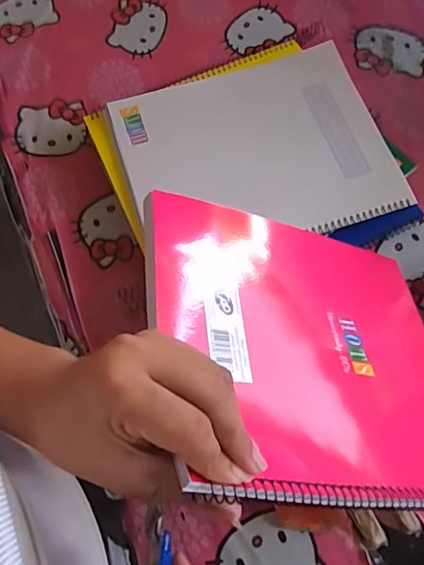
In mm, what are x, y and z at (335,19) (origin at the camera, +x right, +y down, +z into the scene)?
(149, -317, 561)

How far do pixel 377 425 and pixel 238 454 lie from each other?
0.435 feet

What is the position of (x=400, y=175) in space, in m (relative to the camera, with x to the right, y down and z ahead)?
(0.179, -0.104, 0.464)

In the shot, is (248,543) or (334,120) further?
(334,120)

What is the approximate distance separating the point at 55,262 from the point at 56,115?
0.594 feet

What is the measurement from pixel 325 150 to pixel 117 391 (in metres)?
0.34

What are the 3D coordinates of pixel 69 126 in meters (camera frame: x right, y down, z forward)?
(-0.159, -0.174, 0.519)

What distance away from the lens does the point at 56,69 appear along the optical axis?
1.779ft

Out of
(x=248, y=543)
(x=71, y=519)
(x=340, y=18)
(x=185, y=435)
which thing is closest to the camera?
(x=185, y=435)

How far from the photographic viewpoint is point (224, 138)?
18.56 inches

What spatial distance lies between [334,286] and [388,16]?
393 mm

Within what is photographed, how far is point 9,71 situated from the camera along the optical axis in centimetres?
53.8

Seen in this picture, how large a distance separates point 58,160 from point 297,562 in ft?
1.40

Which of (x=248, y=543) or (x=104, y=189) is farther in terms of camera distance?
(x=104, y=189)

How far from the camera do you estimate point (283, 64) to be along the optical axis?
0.50 metres

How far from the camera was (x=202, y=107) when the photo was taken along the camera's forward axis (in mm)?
484

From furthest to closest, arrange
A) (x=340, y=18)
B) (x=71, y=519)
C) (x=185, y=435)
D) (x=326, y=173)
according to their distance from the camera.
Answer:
(x=340, y=18)
(x=326, y=173)
(x=71, y=519)
(x=185, y=435)

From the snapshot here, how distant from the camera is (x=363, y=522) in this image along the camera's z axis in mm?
311

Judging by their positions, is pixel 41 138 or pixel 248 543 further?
pixel 41 138

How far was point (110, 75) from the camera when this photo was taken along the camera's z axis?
539 millimetres

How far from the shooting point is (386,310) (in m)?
0.41

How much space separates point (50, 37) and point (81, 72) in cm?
7.1

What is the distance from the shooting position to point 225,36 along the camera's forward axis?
21.91 inches
